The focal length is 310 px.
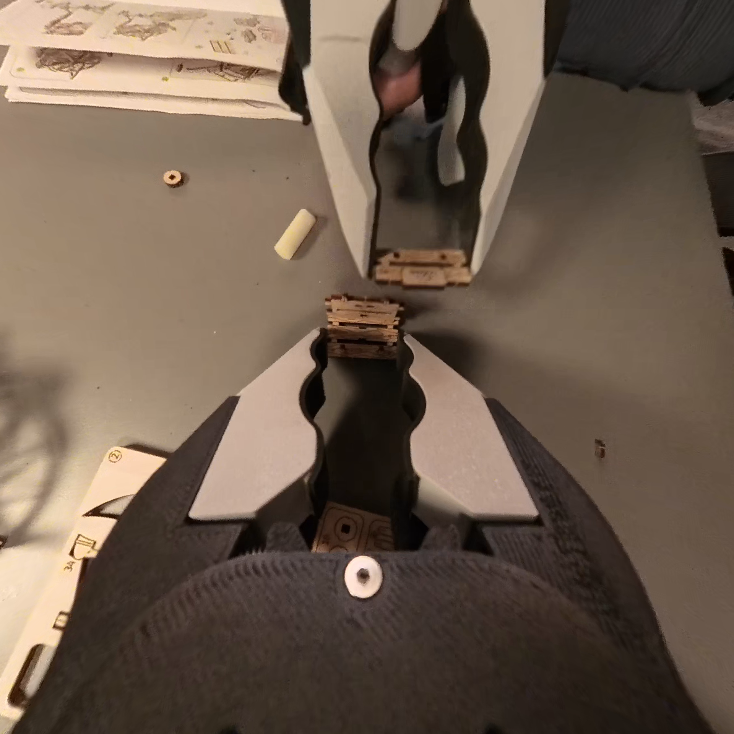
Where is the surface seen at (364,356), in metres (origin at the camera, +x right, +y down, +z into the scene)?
(-0.001, -0.005, 0.146)

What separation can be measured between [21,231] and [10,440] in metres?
0.105

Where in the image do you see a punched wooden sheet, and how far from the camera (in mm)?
(79,556), 119 mm

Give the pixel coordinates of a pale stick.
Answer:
(296,234)

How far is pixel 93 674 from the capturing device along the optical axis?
0.140 feet

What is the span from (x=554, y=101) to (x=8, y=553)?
0.381m

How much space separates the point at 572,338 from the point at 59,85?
0.313 metres

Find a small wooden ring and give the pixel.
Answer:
(173, 179)

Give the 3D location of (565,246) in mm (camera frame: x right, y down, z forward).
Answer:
(116, -70, 180)

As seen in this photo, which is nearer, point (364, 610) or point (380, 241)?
point (364, 610)

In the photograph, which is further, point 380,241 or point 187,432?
point 380,241

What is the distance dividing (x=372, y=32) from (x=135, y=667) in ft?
0.506

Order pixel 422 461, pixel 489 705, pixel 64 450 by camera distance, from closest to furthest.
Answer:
pixel 489 705 < pixel 422 461 < pixel 64 450

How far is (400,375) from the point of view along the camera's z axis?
151 millimetres

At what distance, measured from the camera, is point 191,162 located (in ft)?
0.572

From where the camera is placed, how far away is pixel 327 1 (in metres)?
0.091

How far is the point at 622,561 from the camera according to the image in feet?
0.184

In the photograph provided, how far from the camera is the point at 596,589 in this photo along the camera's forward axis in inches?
2.06

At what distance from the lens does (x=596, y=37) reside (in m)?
0.196

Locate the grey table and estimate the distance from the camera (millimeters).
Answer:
[159, 317], 149 millimeters

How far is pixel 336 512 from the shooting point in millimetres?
130
